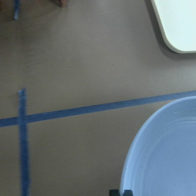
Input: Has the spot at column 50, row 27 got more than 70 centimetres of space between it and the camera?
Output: No.
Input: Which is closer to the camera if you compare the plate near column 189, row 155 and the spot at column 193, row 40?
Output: plate near column 189, row 155
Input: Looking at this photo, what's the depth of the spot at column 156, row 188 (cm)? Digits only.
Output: 19.8
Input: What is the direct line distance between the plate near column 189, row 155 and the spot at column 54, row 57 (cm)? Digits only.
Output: 21.7
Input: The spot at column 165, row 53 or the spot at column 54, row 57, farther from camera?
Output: spot at column 165, row 53
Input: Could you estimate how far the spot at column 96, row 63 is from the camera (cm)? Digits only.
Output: 29.0
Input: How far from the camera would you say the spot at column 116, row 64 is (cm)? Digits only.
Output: 29.9
